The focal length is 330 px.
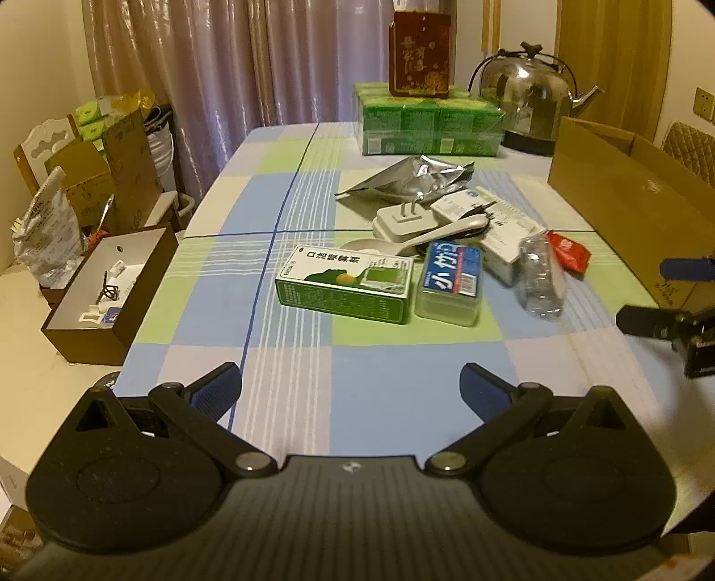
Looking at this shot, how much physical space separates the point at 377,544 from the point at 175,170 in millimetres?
1775

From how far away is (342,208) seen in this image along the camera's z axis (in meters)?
0.434

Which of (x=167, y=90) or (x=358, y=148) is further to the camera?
(x=167, y=90)

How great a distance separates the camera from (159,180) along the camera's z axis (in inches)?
49.19

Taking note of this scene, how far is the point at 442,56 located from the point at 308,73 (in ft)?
3.399

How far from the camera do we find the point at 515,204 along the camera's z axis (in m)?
0.444

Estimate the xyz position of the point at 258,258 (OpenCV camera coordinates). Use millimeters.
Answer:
(-104, -29, 357)

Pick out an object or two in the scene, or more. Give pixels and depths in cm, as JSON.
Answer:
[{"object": "white spoon", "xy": [416, 242], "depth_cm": 33.3}, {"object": "steel kettle", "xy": [530, 101], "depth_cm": 55.3}, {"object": "green box", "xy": [344, 284], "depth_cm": 27.9}, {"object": "red sachet", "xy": [568, 255], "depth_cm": 32.8}, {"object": "brown open box", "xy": [107, 291], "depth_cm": 68.5}, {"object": "blue label", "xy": [452, 282], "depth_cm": 27.8}]

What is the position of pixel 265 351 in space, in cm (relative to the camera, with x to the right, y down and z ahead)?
(-7.2, 5.4, 26.7)

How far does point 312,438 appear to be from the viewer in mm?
211

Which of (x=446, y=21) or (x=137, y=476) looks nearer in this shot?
(x=137, y=476)

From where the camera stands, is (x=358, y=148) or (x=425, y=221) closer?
(x=425, y=221)

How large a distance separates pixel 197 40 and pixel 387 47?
2.832 feet

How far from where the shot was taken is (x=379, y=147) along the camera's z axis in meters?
0.552

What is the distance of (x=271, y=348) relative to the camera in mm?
269

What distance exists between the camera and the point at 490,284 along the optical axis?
321 mm

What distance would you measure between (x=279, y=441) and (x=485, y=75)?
0.763m

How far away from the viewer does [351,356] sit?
262 mm
